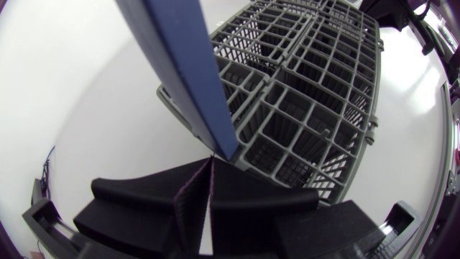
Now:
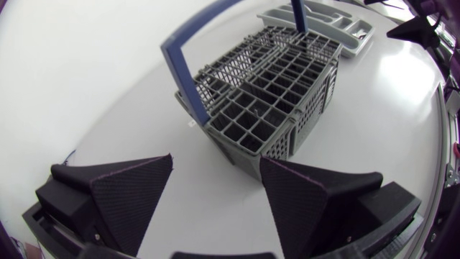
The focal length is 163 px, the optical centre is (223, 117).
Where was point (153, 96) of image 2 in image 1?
[128, 76]
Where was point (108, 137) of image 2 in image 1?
[83, 130]
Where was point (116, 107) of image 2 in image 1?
[89, 92]
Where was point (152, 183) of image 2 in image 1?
on the gripper
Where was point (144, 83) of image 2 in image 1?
[118, 61]
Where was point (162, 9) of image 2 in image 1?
out of view
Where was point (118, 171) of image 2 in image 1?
on the gripper
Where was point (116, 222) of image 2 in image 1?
on the gripper
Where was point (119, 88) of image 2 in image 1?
[92, 70]
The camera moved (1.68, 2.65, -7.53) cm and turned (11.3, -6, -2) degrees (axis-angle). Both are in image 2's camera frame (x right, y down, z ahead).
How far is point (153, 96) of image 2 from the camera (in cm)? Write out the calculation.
Same point in image 1: (128, 76)
Lens distortion: too large to triangulate
Depth: about 46.1 cm
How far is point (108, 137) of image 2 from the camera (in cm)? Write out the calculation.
Same point in image 1: (83, 130)
Lens distortion: too large to triangulate
Depth: about 42.9 cm
